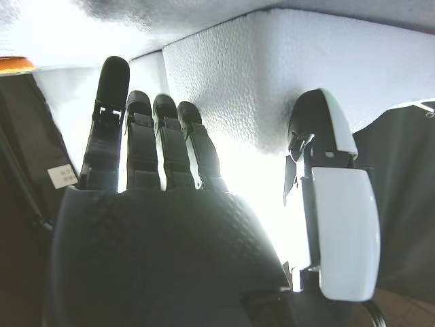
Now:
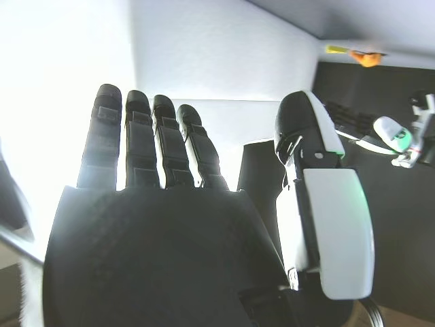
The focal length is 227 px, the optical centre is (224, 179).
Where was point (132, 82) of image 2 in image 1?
[160, 151]
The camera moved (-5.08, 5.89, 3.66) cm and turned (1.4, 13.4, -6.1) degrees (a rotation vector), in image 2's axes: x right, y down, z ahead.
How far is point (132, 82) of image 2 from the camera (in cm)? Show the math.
In image 1: (160, 151)
Lens distortion: small
With the camera's turn undone = (160, 151) rotated by (-1.4, -13.4, 6.1) degrees = (101, 144)
Disparity in y = 144 - 82 = 62 px
Pixels from centre = 144 - 179 = -35 px
Depth = (focal length * move down - pixels from centre * move ahead) / disparity = (227 * 5.89 - (-35) * 3.66) / 62 = (1337.03 - (-128.1)) / 62 = 1465.13 / 62 = 23.6 cm
